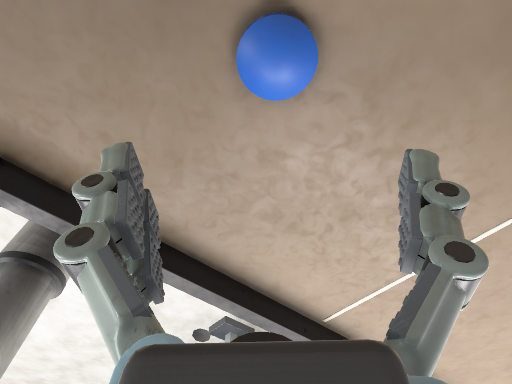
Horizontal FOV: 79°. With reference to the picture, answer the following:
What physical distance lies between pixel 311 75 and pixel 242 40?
8.4 cm

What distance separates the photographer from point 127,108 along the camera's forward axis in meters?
0.39

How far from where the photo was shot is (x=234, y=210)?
49.4 cm

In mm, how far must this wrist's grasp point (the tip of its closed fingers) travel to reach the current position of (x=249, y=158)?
292

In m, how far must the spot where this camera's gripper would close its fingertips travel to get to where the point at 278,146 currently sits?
0.28

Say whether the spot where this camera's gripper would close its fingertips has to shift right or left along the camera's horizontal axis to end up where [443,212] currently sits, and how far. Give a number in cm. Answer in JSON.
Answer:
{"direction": "right", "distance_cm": 5.6}

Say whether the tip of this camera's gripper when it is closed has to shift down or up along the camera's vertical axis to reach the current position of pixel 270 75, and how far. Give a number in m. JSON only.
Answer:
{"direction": "up", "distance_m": 0.116}

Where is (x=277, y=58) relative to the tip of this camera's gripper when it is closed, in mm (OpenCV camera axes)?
(15, -129, 172)

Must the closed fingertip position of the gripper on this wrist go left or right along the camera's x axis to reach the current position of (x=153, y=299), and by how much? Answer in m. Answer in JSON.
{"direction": "left", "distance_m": 0.046}

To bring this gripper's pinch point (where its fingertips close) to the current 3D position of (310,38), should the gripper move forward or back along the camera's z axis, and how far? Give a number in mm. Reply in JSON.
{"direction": "forward", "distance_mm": 177}

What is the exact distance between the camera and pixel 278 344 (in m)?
0.04

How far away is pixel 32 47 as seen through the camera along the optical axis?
1.154 ft

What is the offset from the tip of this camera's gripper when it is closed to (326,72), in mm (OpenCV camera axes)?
(76, -131, 216)

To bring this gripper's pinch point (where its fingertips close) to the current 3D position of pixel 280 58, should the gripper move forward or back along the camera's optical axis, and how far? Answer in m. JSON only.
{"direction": "forward", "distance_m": 0.172}

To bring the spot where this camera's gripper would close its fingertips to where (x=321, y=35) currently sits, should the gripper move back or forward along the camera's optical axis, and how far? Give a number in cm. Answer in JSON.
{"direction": "forward", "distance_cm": 19.2}

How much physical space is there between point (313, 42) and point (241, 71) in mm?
82

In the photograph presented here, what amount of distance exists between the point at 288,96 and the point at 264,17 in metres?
0.09

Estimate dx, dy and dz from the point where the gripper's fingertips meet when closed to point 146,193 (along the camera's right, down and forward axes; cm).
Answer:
(-6.0, 0.9, 0.3)

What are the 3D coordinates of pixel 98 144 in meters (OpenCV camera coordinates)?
(-0.218, -0.066, 0.426)

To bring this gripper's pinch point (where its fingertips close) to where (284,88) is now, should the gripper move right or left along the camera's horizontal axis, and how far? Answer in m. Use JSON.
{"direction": "right", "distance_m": 0.025}
